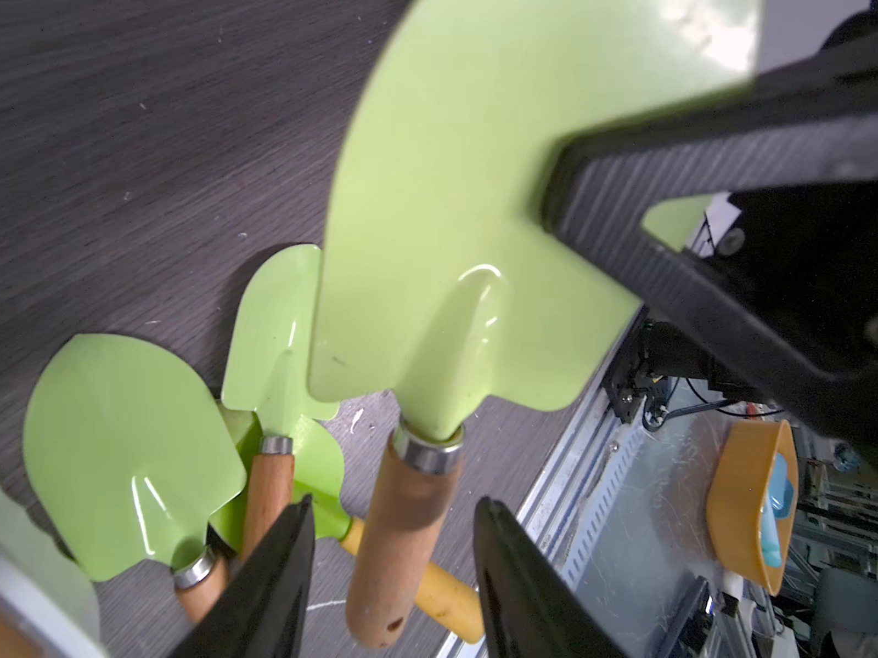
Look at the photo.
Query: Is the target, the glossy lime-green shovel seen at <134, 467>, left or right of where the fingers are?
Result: Left
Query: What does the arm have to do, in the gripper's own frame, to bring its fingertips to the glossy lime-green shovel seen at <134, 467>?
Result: 4.4in to the left; 1.6in down; 2.1in forward
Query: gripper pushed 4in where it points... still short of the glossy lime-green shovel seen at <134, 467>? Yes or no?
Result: No
